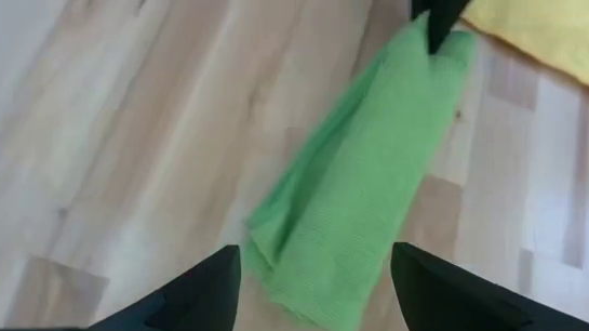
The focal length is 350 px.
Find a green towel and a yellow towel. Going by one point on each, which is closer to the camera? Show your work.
Green towel: pixel (325, 221), depth ≈ 17.9 cm
Yellow towel: pixel (567, 31), depth ≈ 26.2 cm
Depths: 17.9 < 26.2
Closer: green towel
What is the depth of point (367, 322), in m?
0.187
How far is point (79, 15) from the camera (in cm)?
20.0
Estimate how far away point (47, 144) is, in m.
0.180
